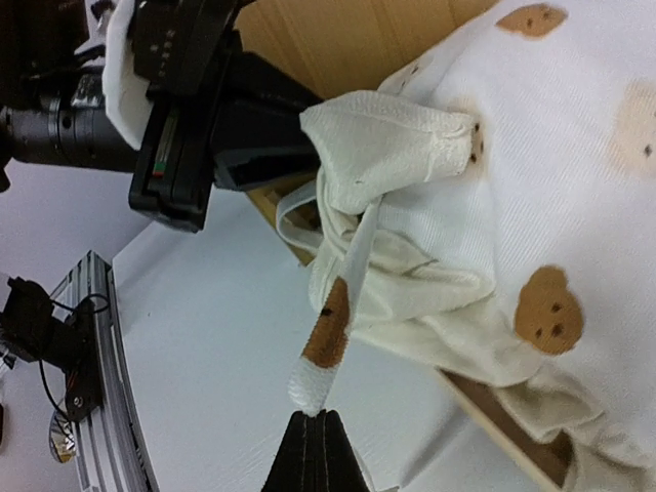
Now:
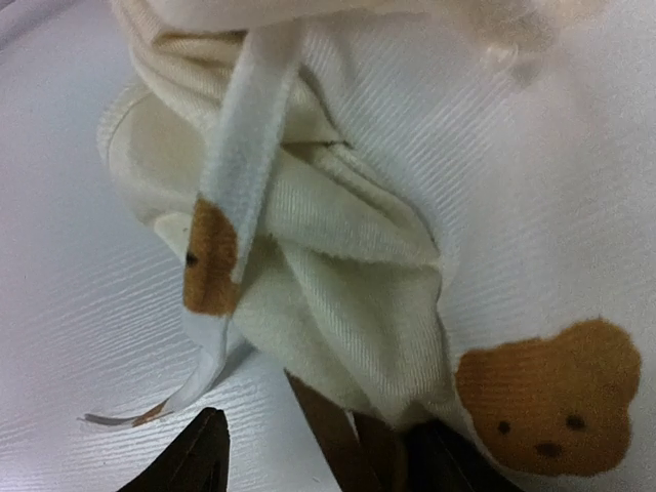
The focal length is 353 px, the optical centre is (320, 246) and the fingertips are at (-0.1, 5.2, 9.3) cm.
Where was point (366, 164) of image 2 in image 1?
[444, 264]
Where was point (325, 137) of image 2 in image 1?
[422, 262]
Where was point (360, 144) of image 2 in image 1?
[440, 258]
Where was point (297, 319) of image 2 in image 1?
[435, 342]
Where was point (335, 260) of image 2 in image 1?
[451, 311]
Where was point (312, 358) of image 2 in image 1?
[447, 357]
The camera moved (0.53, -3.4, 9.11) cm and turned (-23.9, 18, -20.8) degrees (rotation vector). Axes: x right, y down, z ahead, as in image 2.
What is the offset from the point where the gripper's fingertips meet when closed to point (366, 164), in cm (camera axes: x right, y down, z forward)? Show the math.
Same point in image 1: (444, 264)
Lens distortion: too large to triangulate
Depth ≈ 7.5 cm
Right of the camera = (x − centre x) × depth ÷ focal length = (366 − 320) × 7.5 ÷ 353 = 1.0 cm
Down from the camera = (y − centre y) × depth ÷ focal length = (164 − 246) × 7.5 ÷ 353 = -1.7 cm
From the fingertips = (right, down, depth) − fingertips = (1.0, -1.7, 7.5) − (-0.1, 5.2, 9.3) = (1.1, -6.9, -1.8) cm
If I closed now, would that point be between the fingertips? no
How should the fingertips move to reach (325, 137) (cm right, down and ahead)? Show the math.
Same point in image 1: (422, 262)
Lens distortion: too large to triangulate
Depth ≈ 7.4 cm
Right of the camera = (x − centre x) × depth ÷ focal length = (325 − 320) × 7.4 ÷ 353 = 0.1 cm
Down from the camera = (y − centre y) × depth ÷ focal length = (137 − 246) × 7.4 ÷ 353 = -2.3 cm
From the fingertips = (right, down, depth) − fingertips = (0.1, -2.3, 7.4) − (-0.1, 5.2, 9.3) = (0.2, -7.5, -1.9) cm
If I closed now, would that point be between the fingertips? no
